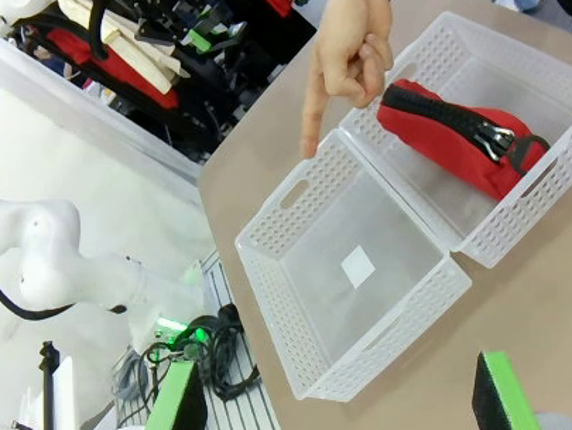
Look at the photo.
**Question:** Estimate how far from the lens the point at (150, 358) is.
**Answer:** 105.9 cm.

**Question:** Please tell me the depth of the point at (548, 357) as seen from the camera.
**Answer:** 39.8 cm.

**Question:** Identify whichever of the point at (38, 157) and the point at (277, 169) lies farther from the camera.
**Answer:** The point at (38, 157).

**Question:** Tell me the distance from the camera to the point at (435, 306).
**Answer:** 48.5 cm.

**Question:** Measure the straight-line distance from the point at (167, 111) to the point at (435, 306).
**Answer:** 200.0 cm.

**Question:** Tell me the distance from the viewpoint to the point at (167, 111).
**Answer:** 227.5 cm.

